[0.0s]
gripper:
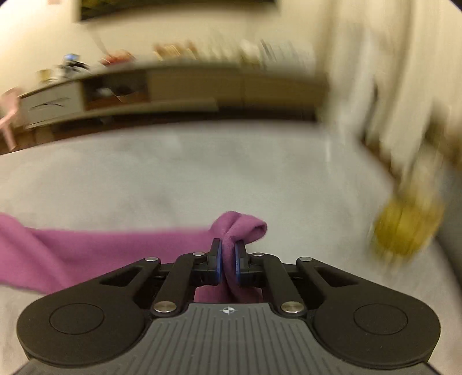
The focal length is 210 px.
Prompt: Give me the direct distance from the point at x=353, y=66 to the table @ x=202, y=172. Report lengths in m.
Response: 1.395

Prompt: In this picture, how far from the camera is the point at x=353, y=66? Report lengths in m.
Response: 1.037

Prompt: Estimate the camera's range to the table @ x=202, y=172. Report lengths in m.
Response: 0.258

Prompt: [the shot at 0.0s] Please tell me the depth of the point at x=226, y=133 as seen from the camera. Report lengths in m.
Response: 0.346

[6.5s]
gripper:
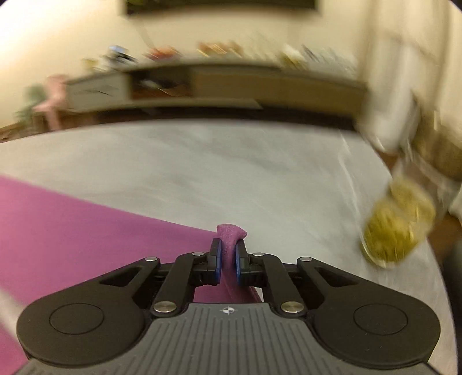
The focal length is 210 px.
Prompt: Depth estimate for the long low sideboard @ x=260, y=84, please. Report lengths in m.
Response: 1.166

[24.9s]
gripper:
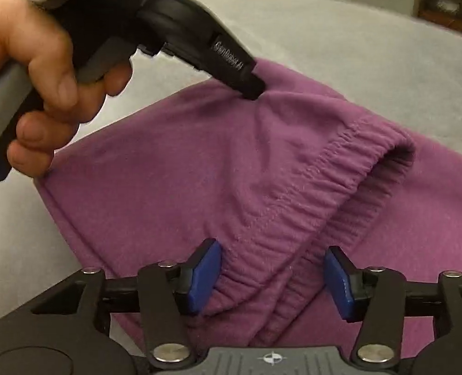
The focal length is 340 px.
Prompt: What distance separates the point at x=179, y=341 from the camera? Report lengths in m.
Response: 0.063

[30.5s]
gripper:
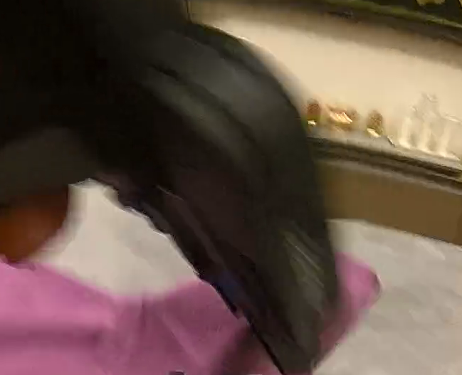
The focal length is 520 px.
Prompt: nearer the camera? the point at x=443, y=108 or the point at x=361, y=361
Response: point at x=361, y=361

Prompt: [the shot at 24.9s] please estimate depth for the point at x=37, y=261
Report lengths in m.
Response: 0.196

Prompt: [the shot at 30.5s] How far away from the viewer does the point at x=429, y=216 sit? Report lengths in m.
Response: 1.555

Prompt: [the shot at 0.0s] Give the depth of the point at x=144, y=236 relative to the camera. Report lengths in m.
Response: 0.146

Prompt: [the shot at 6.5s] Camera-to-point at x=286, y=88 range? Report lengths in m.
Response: 1.160

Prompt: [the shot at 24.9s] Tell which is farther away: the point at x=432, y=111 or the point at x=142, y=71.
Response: point at x=142, y=71

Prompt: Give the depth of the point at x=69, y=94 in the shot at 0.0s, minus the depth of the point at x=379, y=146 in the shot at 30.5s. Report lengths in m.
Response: -0.665

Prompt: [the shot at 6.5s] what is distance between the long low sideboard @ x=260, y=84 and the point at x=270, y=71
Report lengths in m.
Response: 0.101

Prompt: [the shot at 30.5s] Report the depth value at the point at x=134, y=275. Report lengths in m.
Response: 0.430

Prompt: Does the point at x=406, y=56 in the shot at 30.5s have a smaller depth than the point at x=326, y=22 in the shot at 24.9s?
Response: no

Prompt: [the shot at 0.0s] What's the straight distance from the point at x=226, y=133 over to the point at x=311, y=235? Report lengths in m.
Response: 0.222

